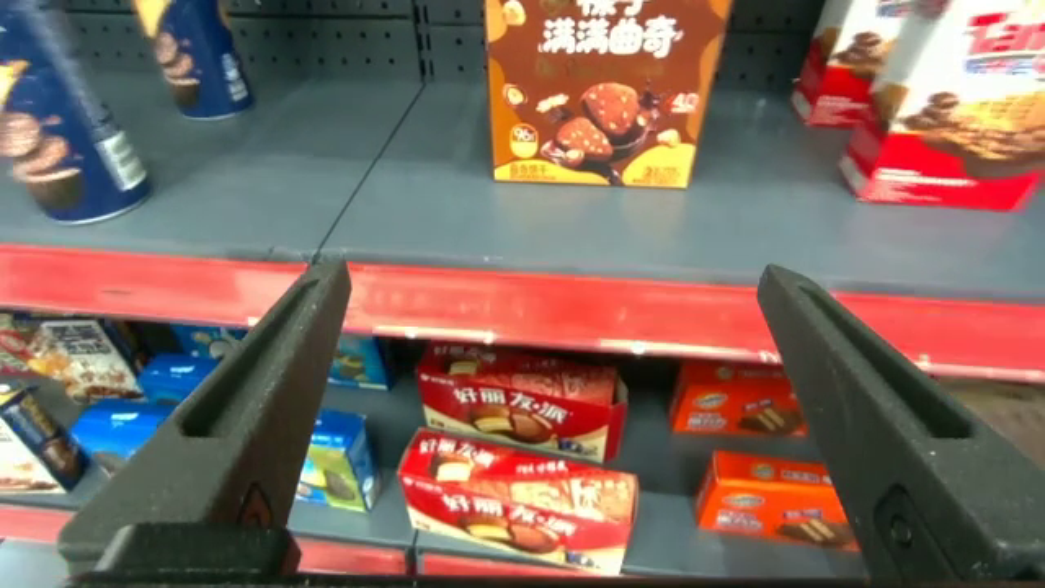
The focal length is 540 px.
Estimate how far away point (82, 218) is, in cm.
33.8
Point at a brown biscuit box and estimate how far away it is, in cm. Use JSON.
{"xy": [600, 67], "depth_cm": 31.4}
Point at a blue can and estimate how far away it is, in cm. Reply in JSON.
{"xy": [186, 26], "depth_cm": 41.1}
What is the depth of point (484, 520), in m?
0.554
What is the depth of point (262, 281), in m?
0.317
